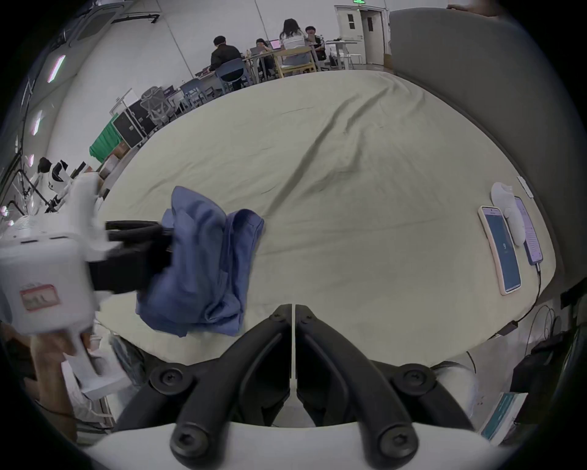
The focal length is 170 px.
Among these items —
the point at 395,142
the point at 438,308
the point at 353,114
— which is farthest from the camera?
the point at 353,114

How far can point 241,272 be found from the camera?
0.726 feet

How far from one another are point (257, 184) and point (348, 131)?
0.805 ft

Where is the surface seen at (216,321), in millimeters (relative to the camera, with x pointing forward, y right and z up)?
(185, -95, -106)

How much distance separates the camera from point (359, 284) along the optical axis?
19.1cm

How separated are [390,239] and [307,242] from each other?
0.112m

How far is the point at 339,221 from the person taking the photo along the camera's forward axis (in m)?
0.237

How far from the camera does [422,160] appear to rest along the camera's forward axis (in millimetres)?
265

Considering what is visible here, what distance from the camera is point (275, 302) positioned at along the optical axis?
0.660ft

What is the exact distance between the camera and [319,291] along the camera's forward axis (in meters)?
0.197

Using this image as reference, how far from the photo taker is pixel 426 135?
304 mm

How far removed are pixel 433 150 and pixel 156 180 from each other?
2.627 feet

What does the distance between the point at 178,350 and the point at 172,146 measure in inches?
32.30

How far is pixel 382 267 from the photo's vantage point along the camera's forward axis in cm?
19.4

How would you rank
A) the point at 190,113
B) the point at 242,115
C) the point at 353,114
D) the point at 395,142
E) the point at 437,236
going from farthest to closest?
the point at 190,113
the point at 242,115
the point at 353,114
the point at 395,142
the point at 437,236

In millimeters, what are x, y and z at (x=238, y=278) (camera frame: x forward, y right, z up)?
(218, -73, -57)

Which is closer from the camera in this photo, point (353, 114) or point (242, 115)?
point (353, 114)

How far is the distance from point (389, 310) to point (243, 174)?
1.127ft

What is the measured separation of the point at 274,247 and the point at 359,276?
0.388 feet

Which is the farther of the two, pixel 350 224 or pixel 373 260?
pixel 350 224

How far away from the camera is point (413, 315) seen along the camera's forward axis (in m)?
0.157

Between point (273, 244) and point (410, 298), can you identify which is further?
point (273, 244)

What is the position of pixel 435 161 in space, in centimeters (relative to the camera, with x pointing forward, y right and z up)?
(25.8, 29.3, 15.3)
